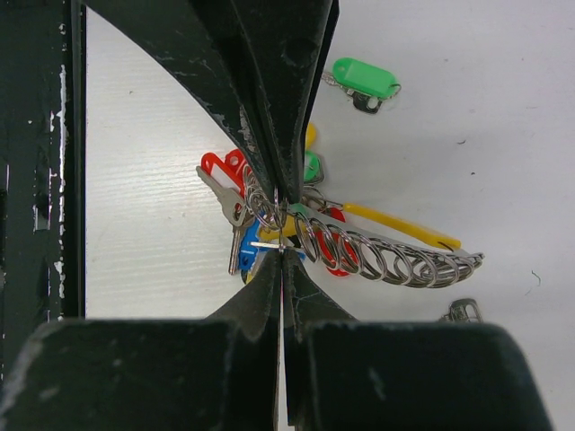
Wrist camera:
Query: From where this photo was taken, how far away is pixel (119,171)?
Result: 24.5 centimeters.
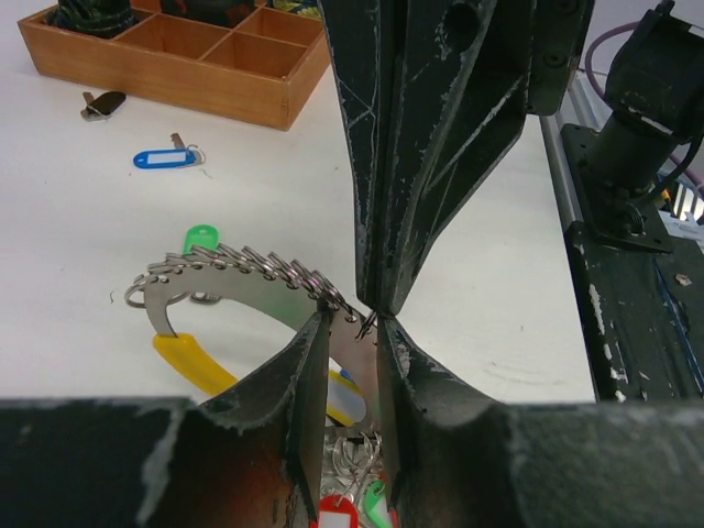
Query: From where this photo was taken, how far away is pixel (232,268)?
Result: 13.9 centimeters.
